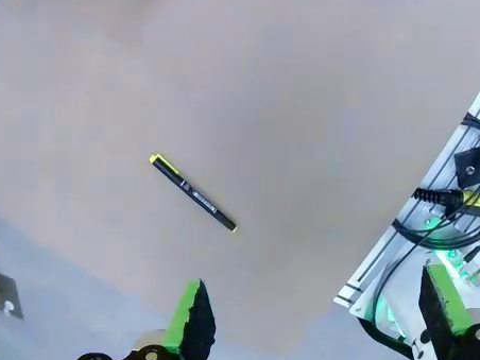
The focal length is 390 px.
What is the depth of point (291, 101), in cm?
42.2
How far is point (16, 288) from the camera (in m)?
1.505
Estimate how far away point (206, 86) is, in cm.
41.3
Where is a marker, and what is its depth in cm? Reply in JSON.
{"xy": [157, 159], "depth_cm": 43.1}
